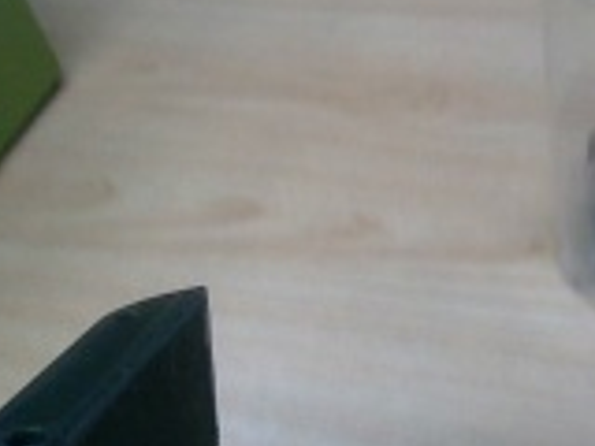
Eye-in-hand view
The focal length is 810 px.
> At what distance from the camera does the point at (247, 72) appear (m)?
The point at (247, 72) sits about 0.301 meters away.
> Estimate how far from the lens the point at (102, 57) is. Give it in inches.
12.8 inches or so.
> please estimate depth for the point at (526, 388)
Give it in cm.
I'd say 18.5 centimeters.
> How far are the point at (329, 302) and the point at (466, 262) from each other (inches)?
Estimated: 1.5 inches.
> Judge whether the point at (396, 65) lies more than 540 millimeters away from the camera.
No
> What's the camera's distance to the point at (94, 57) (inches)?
12.9 inches, roughly.
